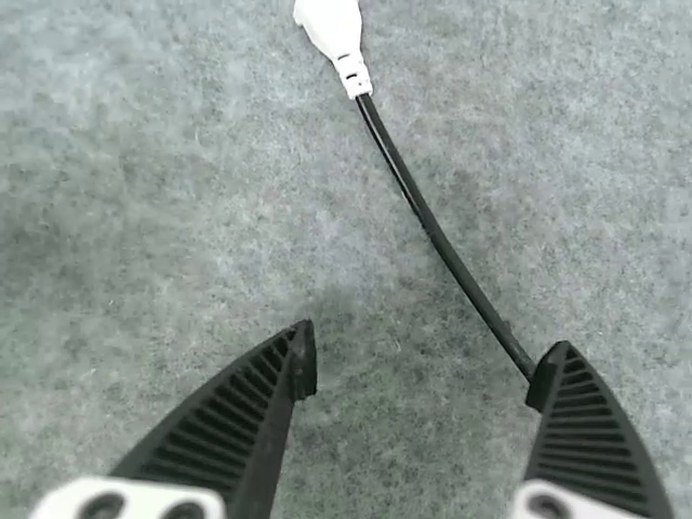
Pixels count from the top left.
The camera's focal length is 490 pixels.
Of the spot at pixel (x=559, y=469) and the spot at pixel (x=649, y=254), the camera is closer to the spot at pixel (x=559, y=469).
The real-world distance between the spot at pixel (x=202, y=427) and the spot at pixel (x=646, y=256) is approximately 18 cm.
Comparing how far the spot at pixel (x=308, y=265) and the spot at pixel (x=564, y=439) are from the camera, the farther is the spot at pixel (x=308, y=265).
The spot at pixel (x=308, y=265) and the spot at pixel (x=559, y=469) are 9 cm apart.
